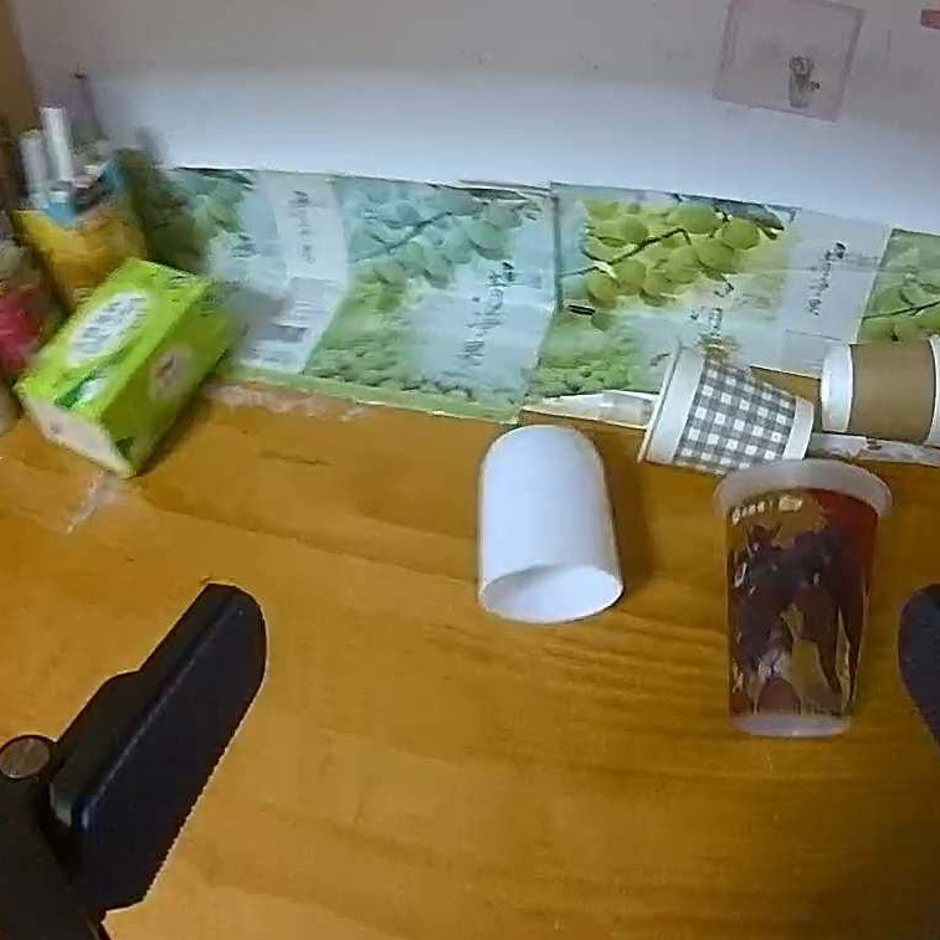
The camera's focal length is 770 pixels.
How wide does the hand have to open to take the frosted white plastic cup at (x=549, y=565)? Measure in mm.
About 63 millimeters.
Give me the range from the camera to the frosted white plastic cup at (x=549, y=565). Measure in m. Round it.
About 0.33 meters.
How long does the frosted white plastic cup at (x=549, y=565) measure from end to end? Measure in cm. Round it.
About 10 centimeters.
